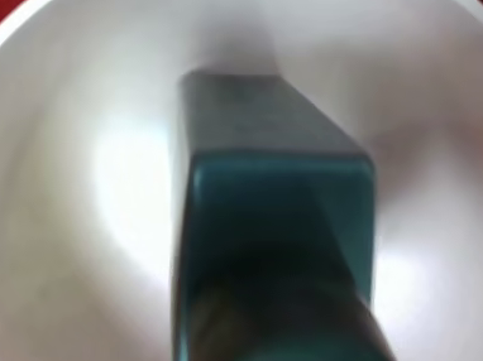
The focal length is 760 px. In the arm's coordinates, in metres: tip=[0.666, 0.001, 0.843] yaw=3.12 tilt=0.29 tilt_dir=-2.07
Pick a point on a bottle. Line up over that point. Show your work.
Bottle: pixel (272, 222)
Going straight down, the gripper lands at: (262, 285)
Offset right in the image ≈ 0.005 m
Offset up in the image ≈ 0.006 m
Image right, in the arm's axes = (cos(yaw), sin(yaw)) = (cos(3.12), sin(3.12)) = (-1.000, 0.022)
Image up, in the arm's axes = (-sin(yaw), cos(yaw)) = (-0.022, -1.000)
Move = offset right × image right + offset up × image up = 0.005 × (-1.000, 0.022) + 0.006 × (-0.022, -1.000) = (-0.005, -0.006) m
Target = tip + move = (0.666, 0.001) + (-0.005, -0.006) = (0.661, -0.005) m
Length of the move = √((-0.005)² + (-0.006)²) = 0.008 m
Lined up to begin with (within 0.02 m)? 0.008 < 0.02, so yes
